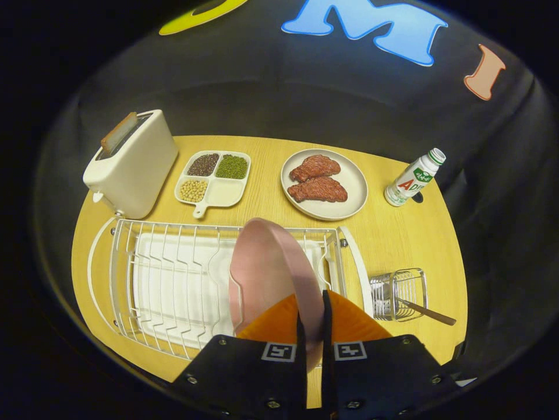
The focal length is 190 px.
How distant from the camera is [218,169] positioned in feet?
1.333

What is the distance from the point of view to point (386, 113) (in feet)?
1.235

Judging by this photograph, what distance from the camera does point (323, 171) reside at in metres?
0.423

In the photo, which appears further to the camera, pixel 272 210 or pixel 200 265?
pixel 272 210

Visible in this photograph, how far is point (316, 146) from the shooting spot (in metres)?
0.502

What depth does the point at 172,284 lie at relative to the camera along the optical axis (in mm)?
277

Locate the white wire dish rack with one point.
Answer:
(171, 279)

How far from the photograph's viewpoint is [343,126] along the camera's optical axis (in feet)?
1.463

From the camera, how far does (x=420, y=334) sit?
23.4 cm

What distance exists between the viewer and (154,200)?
0.350 metres

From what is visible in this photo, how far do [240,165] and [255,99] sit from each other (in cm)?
20.2

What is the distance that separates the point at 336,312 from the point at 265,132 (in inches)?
20.51

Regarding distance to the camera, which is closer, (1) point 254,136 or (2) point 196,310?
(2) point 196,310

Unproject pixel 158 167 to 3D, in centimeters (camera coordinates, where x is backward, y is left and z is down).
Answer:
(-34.9, 27.3, -10.6)

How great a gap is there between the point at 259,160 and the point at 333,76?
0.293 m

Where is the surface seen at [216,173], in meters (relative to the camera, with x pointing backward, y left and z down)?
(-0.400, 0.142, -0.091)

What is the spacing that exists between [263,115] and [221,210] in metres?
0.299

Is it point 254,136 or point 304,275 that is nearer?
point 304,275
